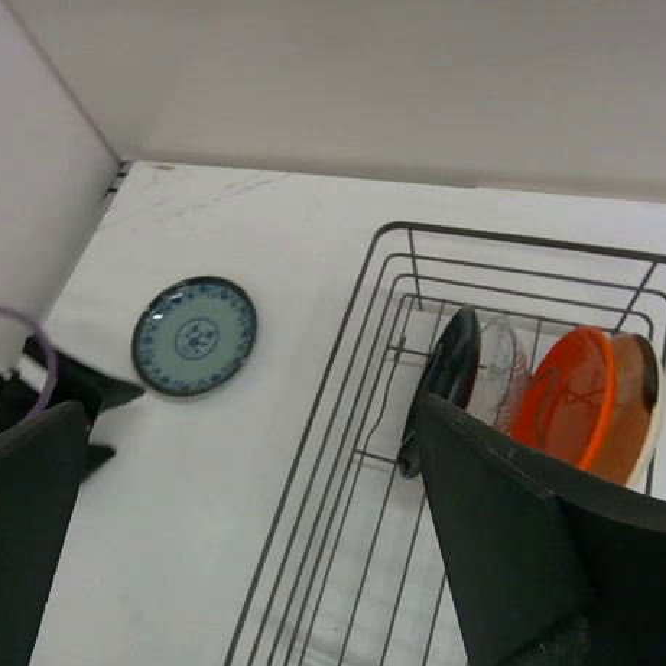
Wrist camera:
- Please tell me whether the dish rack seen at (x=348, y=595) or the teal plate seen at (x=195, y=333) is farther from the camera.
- The teal plate.
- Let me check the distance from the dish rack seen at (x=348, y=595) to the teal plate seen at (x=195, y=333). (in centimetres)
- I get 31.6 cm.
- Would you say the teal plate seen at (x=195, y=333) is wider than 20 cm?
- no
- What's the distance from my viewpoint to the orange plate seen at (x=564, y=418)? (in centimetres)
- Looks like 42.5 cm.
